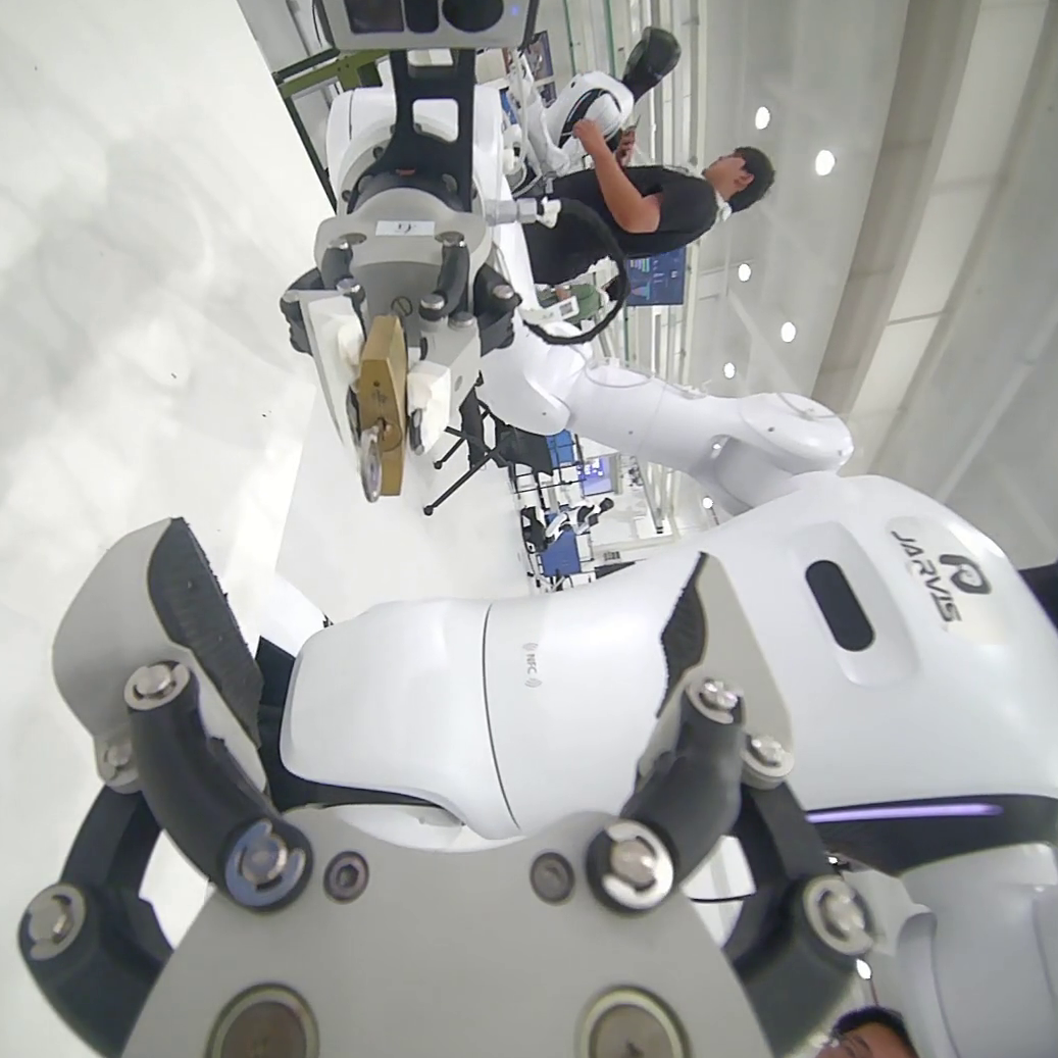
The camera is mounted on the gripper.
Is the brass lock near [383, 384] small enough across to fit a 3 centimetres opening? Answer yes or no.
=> yes
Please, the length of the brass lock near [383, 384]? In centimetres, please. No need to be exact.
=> 5 centimetres
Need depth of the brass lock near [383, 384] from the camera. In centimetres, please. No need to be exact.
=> 13 centimetres
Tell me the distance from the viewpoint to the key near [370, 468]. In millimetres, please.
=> 143 millimetres
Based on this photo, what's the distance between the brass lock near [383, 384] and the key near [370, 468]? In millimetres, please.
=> 25 millimetres
